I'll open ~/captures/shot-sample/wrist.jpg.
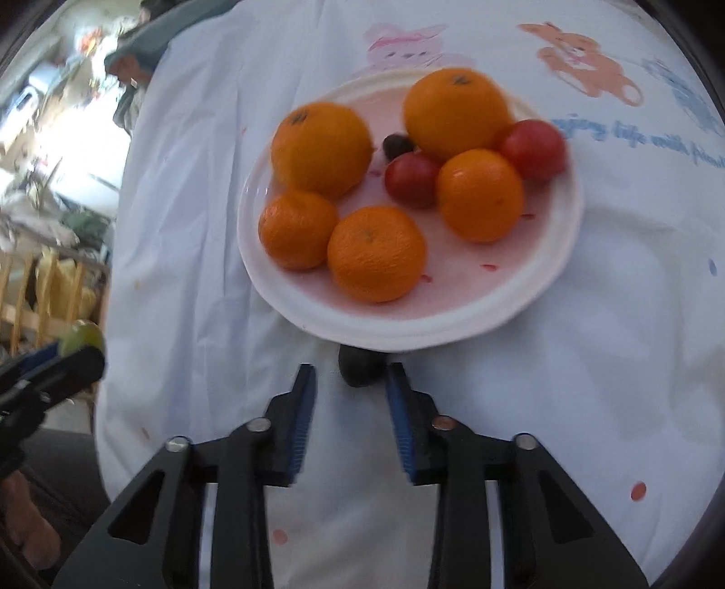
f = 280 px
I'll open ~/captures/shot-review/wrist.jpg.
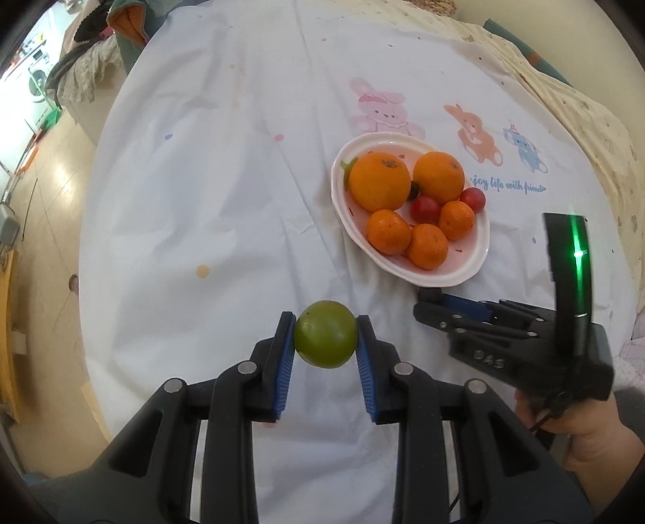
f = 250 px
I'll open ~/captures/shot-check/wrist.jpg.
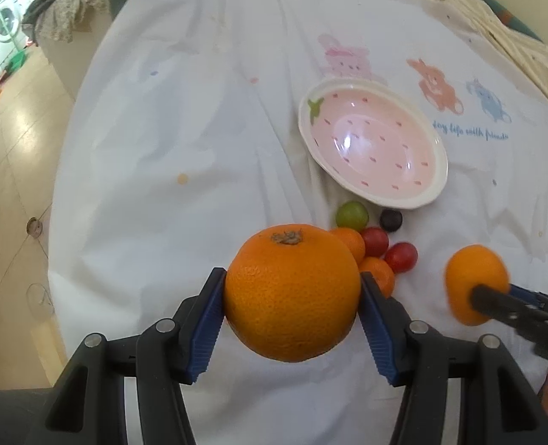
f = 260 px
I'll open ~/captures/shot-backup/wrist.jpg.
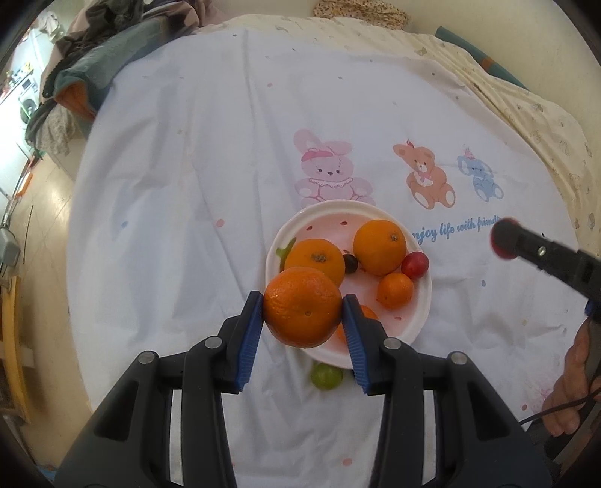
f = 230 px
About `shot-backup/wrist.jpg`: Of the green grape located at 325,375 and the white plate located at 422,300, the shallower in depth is the green grape.
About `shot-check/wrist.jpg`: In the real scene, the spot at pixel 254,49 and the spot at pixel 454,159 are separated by 33 cm, point to point.
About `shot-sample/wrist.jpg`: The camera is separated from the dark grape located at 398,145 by 14 cm.
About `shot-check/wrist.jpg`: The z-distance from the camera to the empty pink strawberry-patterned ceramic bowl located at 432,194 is 25 cm.
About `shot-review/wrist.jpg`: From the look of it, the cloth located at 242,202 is 21 cm from the camera.
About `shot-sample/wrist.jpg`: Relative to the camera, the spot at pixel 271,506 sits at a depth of 12 cm.
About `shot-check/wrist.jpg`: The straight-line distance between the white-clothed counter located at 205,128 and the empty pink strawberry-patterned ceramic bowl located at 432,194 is 25 cm.
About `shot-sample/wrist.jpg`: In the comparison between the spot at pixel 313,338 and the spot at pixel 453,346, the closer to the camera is the spot at pixel 453,346.
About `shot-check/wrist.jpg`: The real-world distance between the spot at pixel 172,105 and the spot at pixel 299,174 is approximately 16 cm.
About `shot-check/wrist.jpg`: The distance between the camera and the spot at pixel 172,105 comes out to 25 cm.
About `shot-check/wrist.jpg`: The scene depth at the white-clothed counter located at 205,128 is 24 cm.
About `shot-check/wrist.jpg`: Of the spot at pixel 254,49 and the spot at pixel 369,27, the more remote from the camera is the spot at pixel 369,27.
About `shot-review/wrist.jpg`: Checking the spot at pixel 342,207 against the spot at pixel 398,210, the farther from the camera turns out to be the spot at pixel 398,210.
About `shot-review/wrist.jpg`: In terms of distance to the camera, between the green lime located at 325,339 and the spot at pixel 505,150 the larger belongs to the spot at pixel 505,150.
